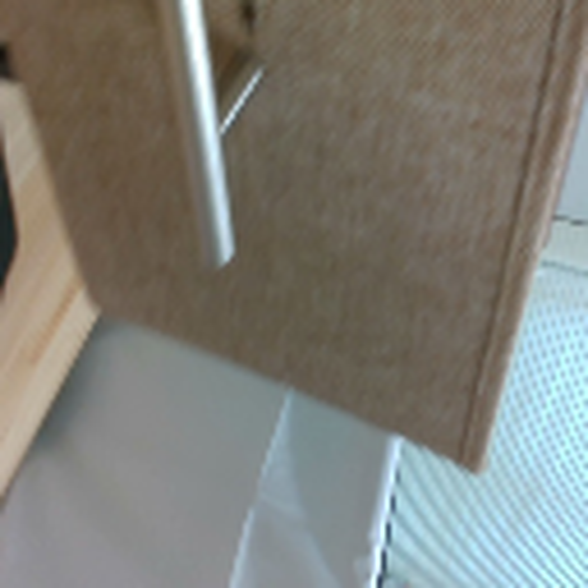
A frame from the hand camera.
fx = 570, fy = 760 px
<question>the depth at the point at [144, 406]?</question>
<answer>Looks like 62.6cm.</answer>
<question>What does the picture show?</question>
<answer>A blurry, tilted close-up of a brown textured panel with a silver metal bar, above pale surfaces and beside light wood.</answer>
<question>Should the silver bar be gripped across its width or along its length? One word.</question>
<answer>Width</answer>
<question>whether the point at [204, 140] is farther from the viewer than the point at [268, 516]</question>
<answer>No</answer>
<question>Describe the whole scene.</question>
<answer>A large brown panel with a woven-looking texture fills the upper part of the view, with a shiny silver bar in front of it. Below it are smooth pale grey-white surfaces, with light wood on the left. On the right is a pale surface with a fine repeating pattern.</answer>
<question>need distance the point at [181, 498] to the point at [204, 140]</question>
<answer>Looks like 45.5cm.</answer>
